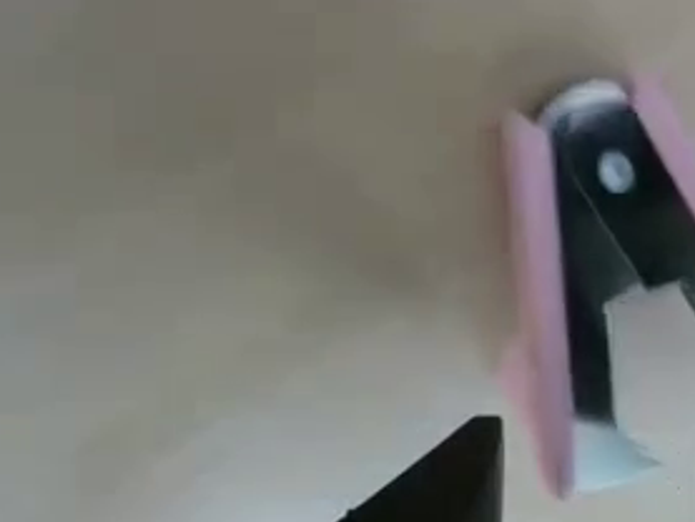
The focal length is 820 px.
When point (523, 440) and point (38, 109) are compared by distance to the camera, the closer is point (38, 109).
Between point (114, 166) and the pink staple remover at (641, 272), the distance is 6.8 cm.
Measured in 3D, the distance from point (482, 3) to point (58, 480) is 8.9 cm.
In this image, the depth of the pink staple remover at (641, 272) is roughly 10.9 cm.
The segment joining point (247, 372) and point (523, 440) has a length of 4.9 cm.
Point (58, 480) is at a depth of 12.6 cm.
